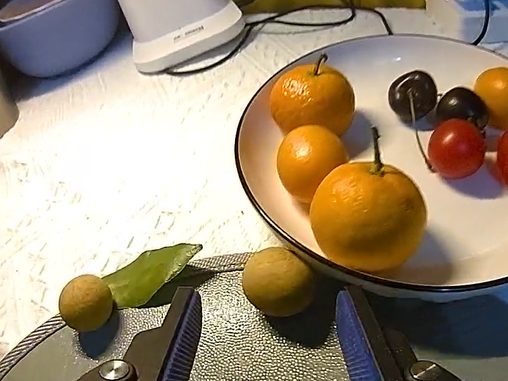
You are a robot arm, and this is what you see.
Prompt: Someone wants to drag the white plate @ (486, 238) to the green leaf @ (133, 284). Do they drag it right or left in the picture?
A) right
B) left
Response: B

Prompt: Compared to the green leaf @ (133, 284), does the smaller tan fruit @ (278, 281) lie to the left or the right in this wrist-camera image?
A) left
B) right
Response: B

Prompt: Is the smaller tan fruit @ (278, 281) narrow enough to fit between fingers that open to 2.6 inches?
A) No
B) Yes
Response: B

